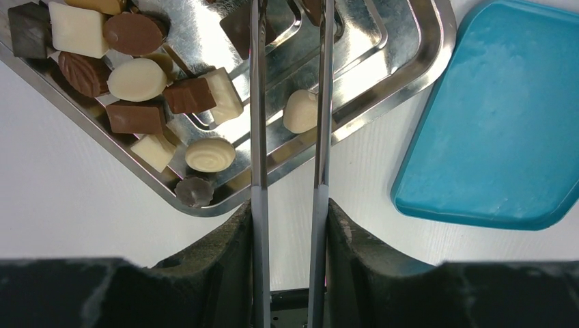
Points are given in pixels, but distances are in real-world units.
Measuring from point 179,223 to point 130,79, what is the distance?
0.460ft

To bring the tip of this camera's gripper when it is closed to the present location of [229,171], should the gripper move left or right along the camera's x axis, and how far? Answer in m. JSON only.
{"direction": "left", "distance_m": 0.054}

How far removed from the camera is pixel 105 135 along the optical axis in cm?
21.8

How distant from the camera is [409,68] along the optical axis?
8.58 inches

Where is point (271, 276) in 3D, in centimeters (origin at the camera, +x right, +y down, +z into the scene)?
(-2.5, 12.2, 32.4)

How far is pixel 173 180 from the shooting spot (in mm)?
249

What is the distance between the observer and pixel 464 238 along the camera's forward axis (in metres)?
0.315

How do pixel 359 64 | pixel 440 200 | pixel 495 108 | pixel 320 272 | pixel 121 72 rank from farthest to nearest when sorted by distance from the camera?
1. pixel 440 200
2. pixel 495 108
3. pixel 359 64
4. pixel 121 72
5. pixel 320 272

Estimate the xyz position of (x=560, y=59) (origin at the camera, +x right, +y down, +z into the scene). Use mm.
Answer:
(204, -81, 224)

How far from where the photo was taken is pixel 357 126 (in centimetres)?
23.0

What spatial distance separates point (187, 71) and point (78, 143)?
0.357ft

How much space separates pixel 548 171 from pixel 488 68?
13.2 cm

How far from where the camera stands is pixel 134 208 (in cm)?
26.6

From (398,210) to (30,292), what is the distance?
277 millimetres

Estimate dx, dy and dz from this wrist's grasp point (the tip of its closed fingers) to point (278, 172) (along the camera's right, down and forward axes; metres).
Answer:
(-0.011, -0.013, 0.096)

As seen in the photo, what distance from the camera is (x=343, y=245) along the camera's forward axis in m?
0.086

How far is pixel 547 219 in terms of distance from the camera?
303 millimetres

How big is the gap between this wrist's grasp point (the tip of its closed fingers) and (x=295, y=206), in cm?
13.1

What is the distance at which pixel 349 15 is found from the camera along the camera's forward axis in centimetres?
20.0

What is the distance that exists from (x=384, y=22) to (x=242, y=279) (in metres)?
0.193

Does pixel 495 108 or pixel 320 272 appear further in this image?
pixel 495 108

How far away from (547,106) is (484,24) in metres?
0.098

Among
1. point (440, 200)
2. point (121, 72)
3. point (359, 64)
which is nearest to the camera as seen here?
point (121, 72)

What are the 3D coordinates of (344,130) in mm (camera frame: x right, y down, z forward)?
(39, -27, 231)

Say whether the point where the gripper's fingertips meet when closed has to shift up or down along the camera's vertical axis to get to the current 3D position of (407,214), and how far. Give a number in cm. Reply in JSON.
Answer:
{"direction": "down", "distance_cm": 2.9}

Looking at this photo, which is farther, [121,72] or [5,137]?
[5,137]

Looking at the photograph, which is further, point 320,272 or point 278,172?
point 278,172
